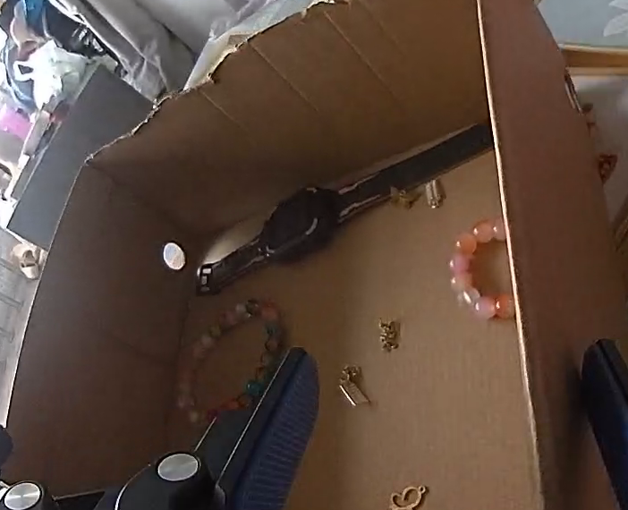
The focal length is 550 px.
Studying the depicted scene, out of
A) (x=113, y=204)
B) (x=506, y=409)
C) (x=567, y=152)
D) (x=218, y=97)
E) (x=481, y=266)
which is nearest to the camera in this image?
(x=567, y=152)

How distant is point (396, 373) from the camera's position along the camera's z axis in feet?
0.794

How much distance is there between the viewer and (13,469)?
258 millimetres

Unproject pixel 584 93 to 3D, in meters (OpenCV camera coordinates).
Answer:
(0.130, -0.080, 0.237)

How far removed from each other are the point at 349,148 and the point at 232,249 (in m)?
0.113

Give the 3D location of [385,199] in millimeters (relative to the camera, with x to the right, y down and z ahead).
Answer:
(38, -30, 293)

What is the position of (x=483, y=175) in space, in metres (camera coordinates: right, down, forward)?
(0.082, -0.039, 0.255)

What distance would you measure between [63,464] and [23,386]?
0.049m

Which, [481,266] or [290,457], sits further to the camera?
[481,266]

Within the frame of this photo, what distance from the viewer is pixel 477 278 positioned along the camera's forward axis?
232mm

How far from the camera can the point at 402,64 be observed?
0.250m

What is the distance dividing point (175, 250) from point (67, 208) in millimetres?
84

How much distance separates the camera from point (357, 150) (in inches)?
11.93

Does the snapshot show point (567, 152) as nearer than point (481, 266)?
Yes

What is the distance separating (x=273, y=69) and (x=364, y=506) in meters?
0.209

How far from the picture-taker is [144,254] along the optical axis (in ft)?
1.183

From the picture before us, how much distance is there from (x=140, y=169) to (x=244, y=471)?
11.43 inches

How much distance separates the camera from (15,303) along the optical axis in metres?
2.317

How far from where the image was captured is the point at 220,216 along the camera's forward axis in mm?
370

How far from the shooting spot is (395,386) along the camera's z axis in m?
0.239

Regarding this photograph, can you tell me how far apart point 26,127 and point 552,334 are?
1.791 metres

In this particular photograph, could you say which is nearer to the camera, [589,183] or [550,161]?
[550,161]

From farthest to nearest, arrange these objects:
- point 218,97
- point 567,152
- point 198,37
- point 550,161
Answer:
1. point 198,37
2. point 218,97
3. point 567,152
4. point 550,161
